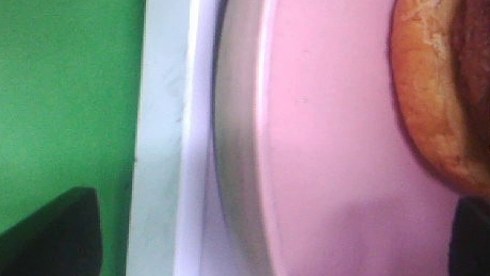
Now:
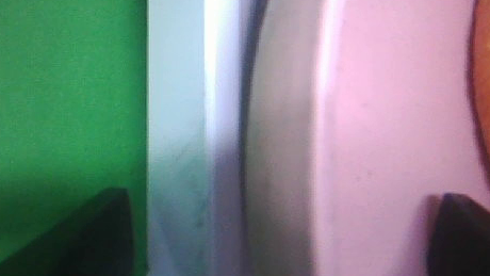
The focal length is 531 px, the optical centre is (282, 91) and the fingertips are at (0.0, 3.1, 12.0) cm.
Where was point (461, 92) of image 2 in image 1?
[383, 53]
